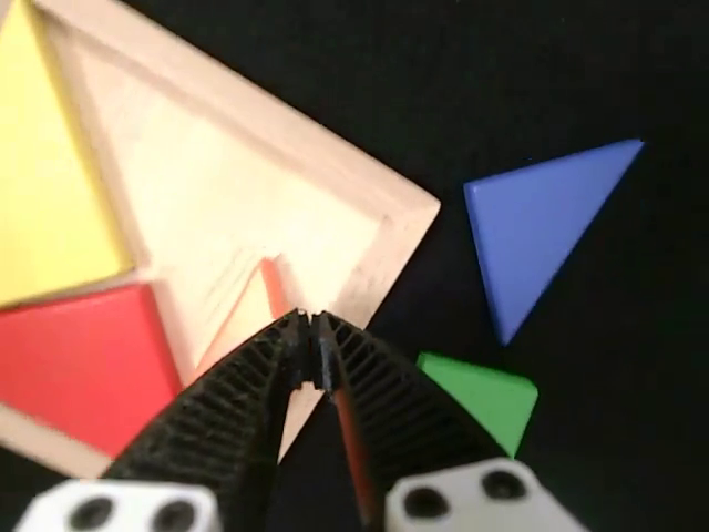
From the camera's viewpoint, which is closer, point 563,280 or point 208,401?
point 208,401

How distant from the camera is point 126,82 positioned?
0.131m

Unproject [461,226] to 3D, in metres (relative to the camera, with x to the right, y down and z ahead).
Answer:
(0.033, -0.009, 0.145)

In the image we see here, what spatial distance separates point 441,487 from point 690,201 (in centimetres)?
12.5

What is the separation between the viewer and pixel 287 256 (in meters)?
0.142

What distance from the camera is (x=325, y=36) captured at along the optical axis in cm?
13.3

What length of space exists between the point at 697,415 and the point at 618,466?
0.030m

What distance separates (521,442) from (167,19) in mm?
159

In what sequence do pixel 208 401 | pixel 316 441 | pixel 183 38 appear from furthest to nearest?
pixel 316 441, pixel 183 38, pixel 208 401

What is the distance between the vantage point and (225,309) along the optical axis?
0.144 meters

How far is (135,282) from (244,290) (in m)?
0.030

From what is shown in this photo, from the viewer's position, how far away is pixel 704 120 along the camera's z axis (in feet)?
0.472

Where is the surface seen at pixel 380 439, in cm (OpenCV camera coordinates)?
(0.6, 3.1, 8.7)

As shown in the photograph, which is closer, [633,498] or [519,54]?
[519,54]

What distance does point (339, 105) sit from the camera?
136mm

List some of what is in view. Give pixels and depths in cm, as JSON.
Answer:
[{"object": "red triangle", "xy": [89, 366], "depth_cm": 13.9}, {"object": "yellow triangle", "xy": [44, 188], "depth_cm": 13.1}, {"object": "blue triangle", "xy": [543, 222], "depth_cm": 13.9}, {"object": "tray", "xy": [366, 188], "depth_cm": 13.6}]

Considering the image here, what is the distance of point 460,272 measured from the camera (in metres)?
0.147

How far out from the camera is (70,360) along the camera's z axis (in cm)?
13.9
